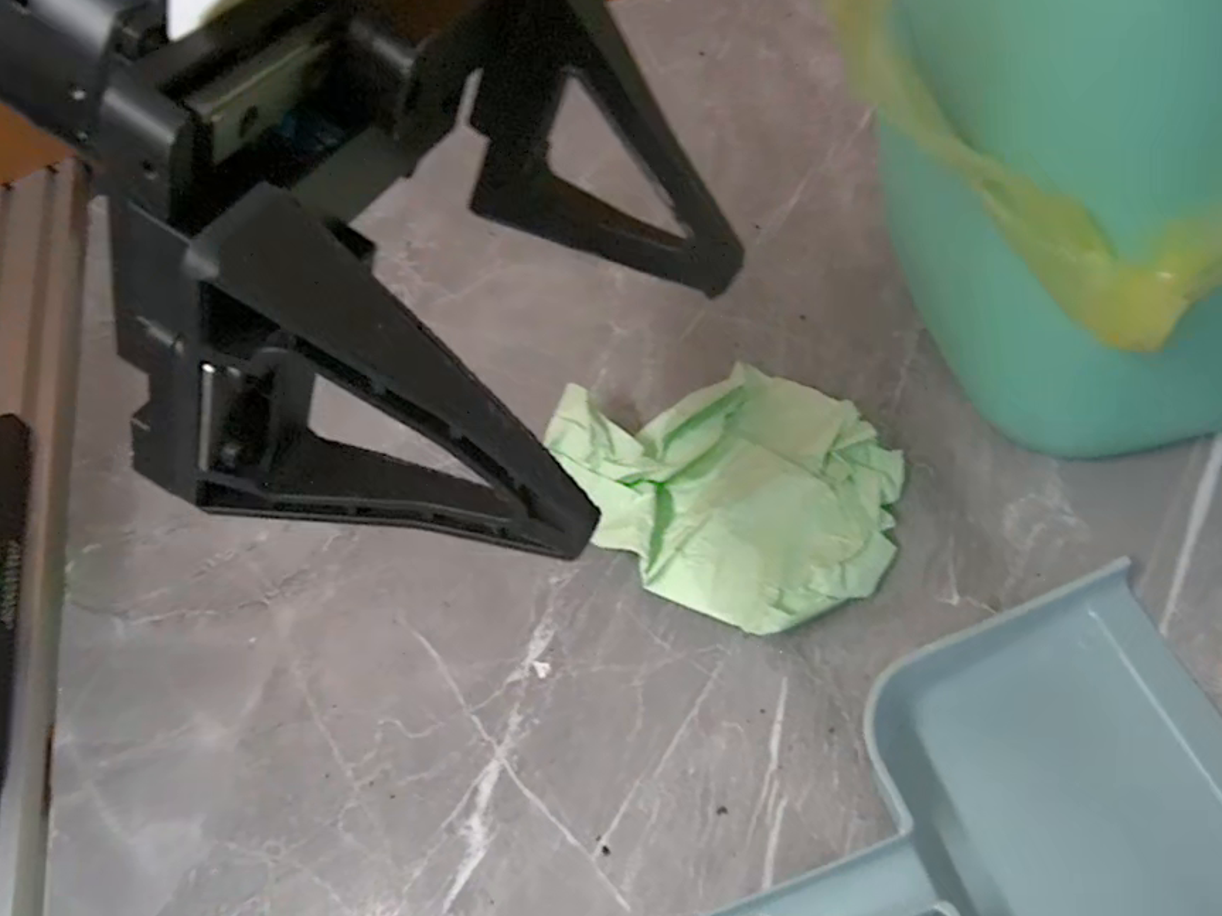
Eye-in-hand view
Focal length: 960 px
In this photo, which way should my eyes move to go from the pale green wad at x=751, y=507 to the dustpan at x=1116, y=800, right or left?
right

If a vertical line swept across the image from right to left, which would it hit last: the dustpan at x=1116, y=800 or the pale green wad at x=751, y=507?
the pale green wad

